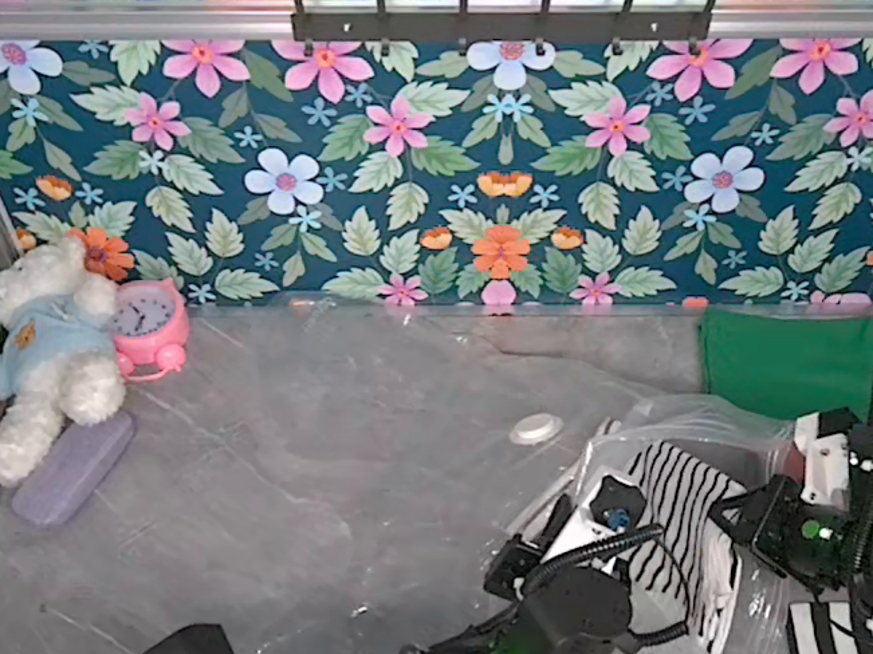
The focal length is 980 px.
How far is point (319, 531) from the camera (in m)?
1.033
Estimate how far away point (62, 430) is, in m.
1.071
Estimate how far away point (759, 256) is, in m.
1.204
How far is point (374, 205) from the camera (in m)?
1.141
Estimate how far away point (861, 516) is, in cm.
70.5
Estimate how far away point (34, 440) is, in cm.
103.7
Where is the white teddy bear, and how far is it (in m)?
(55, 358), 1.078 m
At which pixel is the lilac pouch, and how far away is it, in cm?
(79, 457), 104.5 cm
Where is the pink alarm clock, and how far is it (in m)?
(152, 320), 1.188 m
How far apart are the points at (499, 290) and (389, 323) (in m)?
0.149
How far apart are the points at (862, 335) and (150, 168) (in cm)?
85.3
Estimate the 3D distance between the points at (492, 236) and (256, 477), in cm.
40.2
